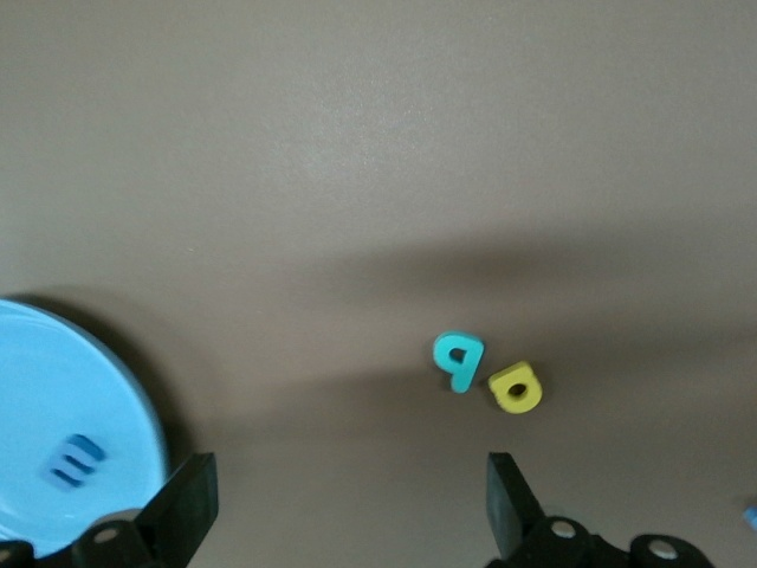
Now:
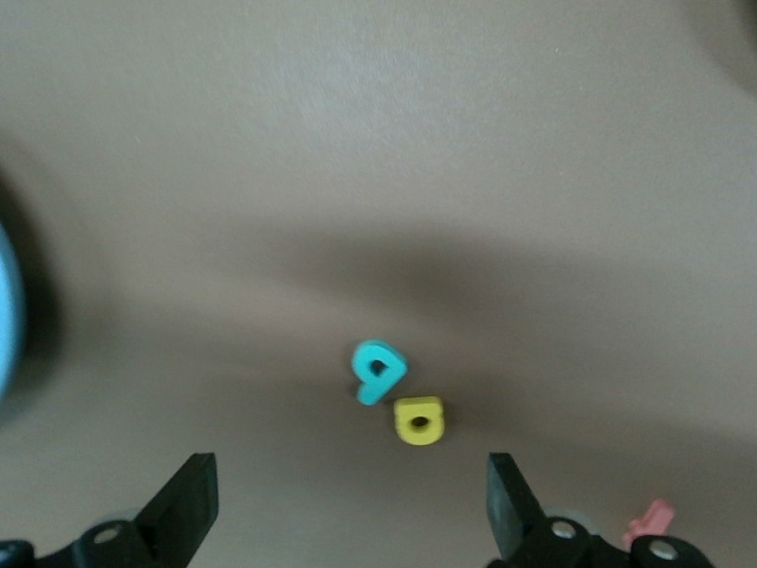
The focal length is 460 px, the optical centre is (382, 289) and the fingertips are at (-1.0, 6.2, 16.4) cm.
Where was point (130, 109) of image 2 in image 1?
[177, 228]
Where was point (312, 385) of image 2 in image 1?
[408, 391]
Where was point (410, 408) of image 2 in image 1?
[503, 380]
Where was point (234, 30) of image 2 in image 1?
[229, 131]
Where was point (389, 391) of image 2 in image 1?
[476, 372]
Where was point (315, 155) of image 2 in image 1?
[329, 198]
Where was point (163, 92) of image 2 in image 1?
[196, 204]
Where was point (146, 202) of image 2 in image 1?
[215, 295]
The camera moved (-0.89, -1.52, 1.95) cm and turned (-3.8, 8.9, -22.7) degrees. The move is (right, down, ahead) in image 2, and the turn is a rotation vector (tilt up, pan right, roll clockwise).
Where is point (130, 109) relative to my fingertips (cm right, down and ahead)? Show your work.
Same point in image 1: (177, 228)
Lens distortion: small, but the point shifts too little to triangulate reliably
Depth ≈ 21.6 cm
Right of the camera ≈ -12.0 cm
Down from the camera ≈ -8.5 cm
Offset = (right, down, depth) - fingertips = (-12.0, -8.5, 21.6) - (-1.0, 6.2, 16.4) = (-11.0, -14.7, 5.2) cm
Would closing now pinch that exact spot? no
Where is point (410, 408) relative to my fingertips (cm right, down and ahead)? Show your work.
Same point in image 1: (503, 380)
Lens distortion: small
Without the rotation = (503, 380) rotated by (3.8, -8.9, 22.7) degrees = (393, 372)
Parallax in y = 372 - 408 = -36 px
Pixels from centre = 372 - 289 = 83 px
Depth = (focal length * move down - pixels from centre * move ahead) / parallax = (460 * (-1.52) - 83 * 1.95) / (-36) = (-699.2 - 161.85) / (-36) = -861.05 / (-36) = 23.9 cm
Right of the camera = (x - centre x) * depth / focal length = (410 - 382) * 23.9 / 460 = 1.5 cm
Down from the camera = (y - centre y) * depth / focal length = (408 - 289) * 23.9 / 460 = 6.2 cm
Offset = (right, down, depth) - fingertips = (1.5, 6.2, 23.9) - (-1.0, 6.2, 16.4) = (2.5, 0.0, 7.5) cm
Would closing now pinch that exact spot? no
